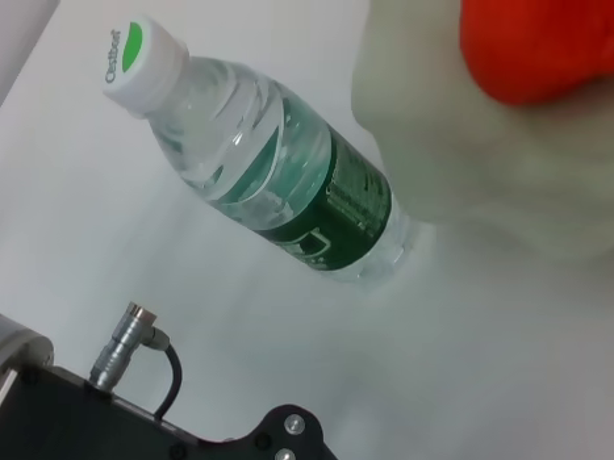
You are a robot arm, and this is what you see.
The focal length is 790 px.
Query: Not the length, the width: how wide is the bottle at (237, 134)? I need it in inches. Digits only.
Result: 2
